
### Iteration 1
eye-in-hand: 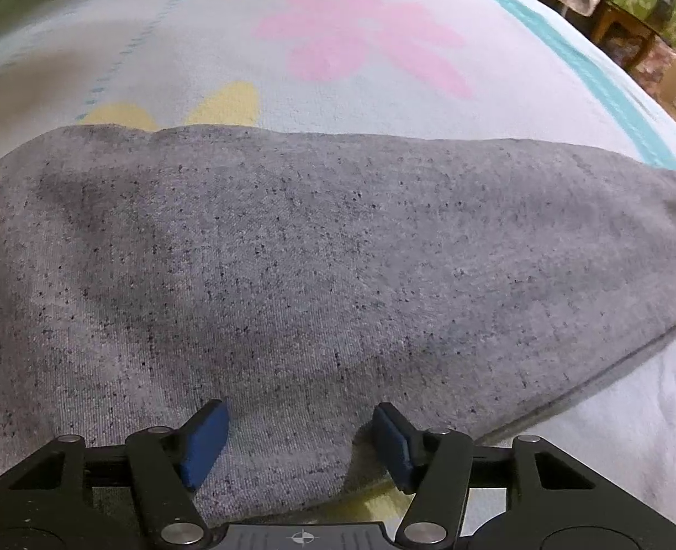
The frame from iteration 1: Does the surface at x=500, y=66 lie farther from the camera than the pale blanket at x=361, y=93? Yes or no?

Yes

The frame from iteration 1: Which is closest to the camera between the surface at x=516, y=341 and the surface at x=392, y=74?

Going with the surface at x=516, y=341.


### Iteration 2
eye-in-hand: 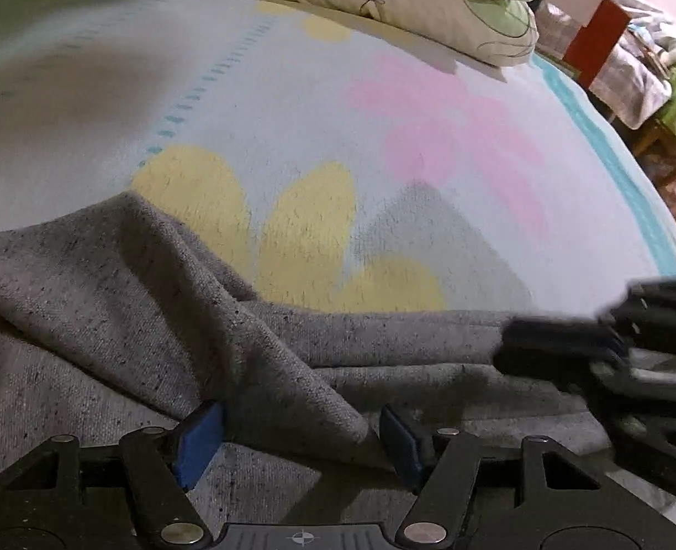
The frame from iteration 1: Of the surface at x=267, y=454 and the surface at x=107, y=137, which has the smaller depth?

The surface at x=267, y=454, by the look of it.

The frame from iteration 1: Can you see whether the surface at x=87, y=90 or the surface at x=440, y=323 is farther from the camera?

Farther: the surface at x=87, y=90

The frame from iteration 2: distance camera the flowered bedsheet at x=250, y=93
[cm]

Roughly 30.2 cm from the viewpoint.

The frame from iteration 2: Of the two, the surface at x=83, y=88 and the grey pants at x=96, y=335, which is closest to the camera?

The grey pants at x=96, y=335 is closest.

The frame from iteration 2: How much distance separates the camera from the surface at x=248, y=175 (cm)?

23.8 cm from the camera.

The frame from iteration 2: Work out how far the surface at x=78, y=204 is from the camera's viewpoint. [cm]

18.4 cm or so.

